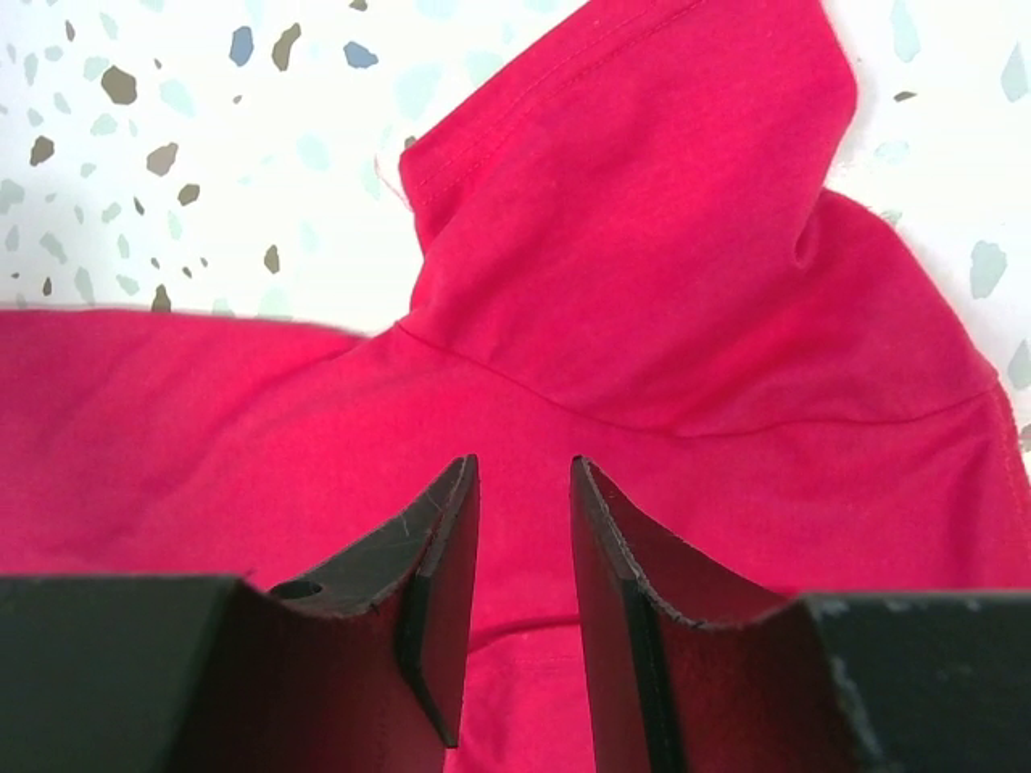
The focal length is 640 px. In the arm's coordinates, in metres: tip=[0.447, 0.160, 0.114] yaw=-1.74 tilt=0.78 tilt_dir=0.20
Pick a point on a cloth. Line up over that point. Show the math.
Cloth: pixel (650, 297)
Going straight down, the gripper lands at: (610, 406)
Offset right in the picture: about 0.014 m
Offset up in the picture: about 0.040 m
Picture right, in the arm's axes = (cos(yaw), sin(yaw)) = (cos(-1.74), sin(-1.74)) = (-0.168, -0.986)
Picture up, in the arm's axes = (-sin(yaw), cos(yaw)) = (0.986, -0.168)
Move = offset right * picture right + offset up * picture up = 0.014 * (-0.168, -0.986) + 0.040 * (0.986, -0.168) = (0.037, -0.021) m
New position = tip + move = (0.447, 0.160) + (0.037, -0.021) = (0.484, 0.139) m
Length of the move = sqrt(0.037^2 + (-0.021)^2) = 0.043 m
Lined up already (within 0.02 m)? 0.043 >= 0.02, so no
